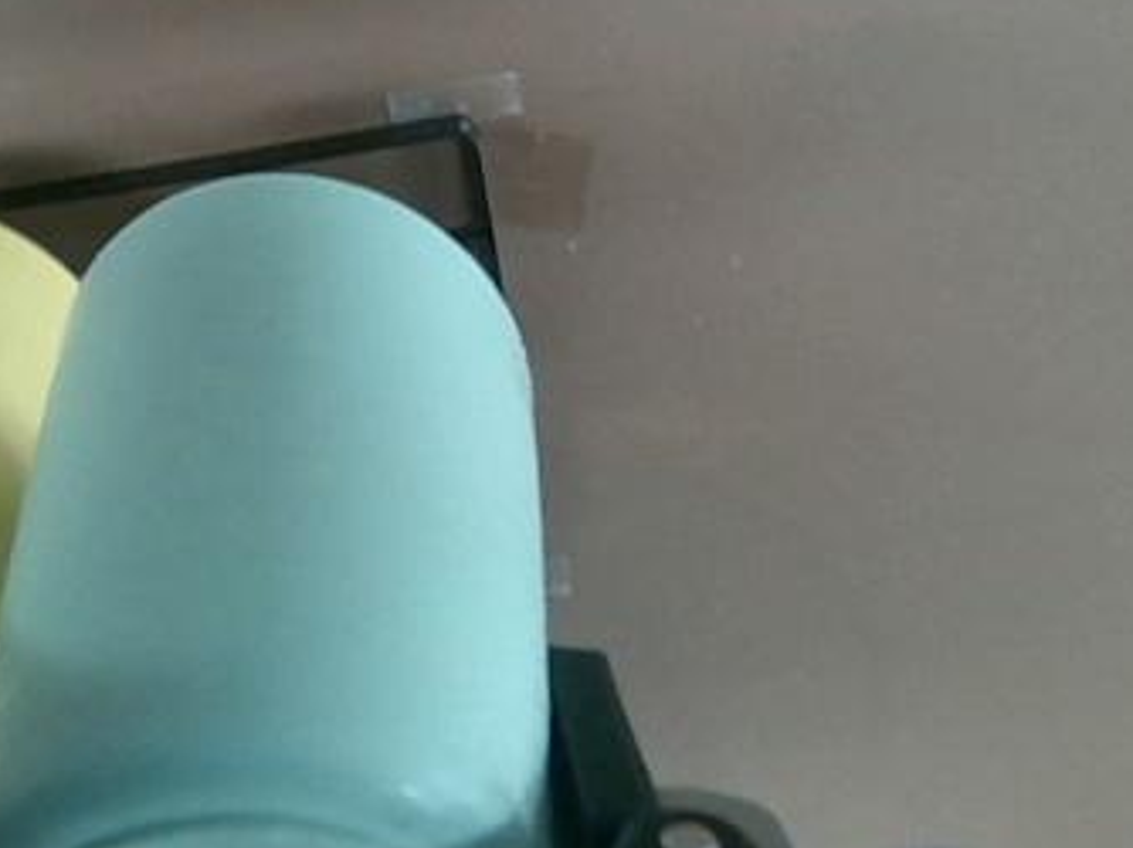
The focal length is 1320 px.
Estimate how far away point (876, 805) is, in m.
0.367
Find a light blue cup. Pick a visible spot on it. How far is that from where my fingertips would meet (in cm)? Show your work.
Where the fingertips would meet: at (285, 710), depth: about 16.4 cm
Light blue cup: at (252, 802), depth: about 10.9 cm
Forward = object depth - fingertip depth = 10.9 - 16.4 = -5.5 cm
Right of the fingertips: about 0.1 cm
Down from the fingertips: about -1.2 cm
Distance = sqrt(forward^2 + right^2 + down^2) = sqrt((-5.5)^2 + 0.1^2 + (-1.2)^2) = 5.6 cm
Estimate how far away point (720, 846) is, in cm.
11.1
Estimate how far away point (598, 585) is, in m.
0.343
